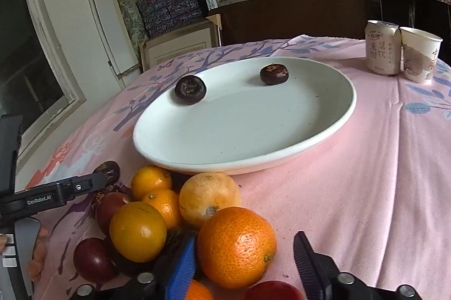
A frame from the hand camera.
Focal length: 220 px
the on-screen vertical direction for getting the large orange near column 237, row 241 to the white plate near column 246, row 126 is up
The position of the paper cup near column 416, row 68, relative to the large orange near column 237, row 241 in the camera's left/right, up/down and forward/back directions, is 26.4 centimetres right, 20.2 centimetres up and 12.4 centimetres forward.
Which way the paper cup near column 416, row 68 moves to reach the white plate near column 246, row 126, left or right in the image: left.
